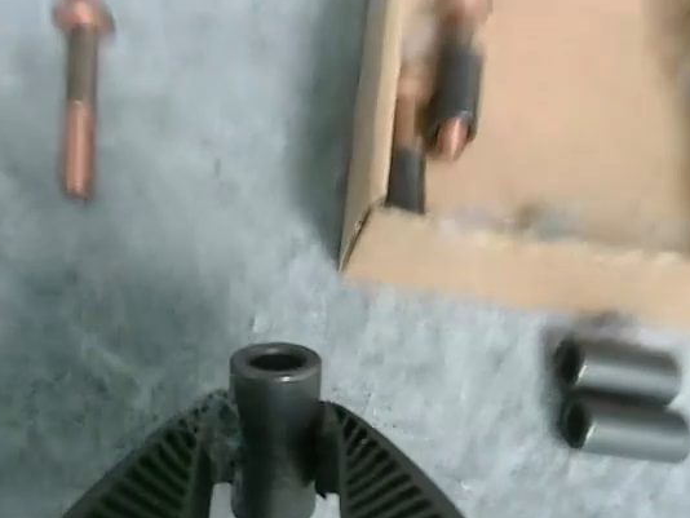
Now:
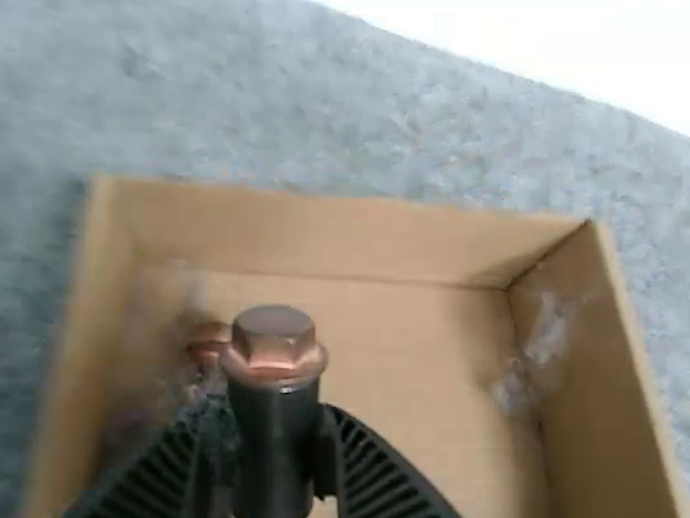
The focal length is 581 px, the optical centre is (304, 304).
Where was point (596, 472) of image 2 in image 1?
out of view
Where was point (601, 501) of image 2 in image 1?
out of view
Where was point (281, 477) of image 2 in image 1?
moved
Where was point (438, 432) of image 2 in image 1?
[632, 122]
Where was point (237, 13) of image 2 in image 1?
out of view
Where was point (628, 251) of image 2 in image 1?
out of view
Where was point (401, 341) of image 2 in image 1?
[602, 57]
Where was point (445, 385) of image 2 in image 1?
[638, 92]
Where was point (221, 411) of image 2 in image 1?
on the gripper
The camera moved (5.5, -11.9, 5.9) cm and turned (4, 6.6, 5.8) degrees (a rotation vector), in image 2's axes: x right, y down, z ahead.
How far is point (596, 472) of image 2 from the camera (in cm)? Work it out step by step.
In image 1: out of view, so can't triangulate
Depth ≈ 19.1 cm
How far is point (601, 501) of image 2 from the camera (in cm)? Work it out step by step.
In image 1: out of view, so can't triangulate
Depth ≈ 18.7 cm
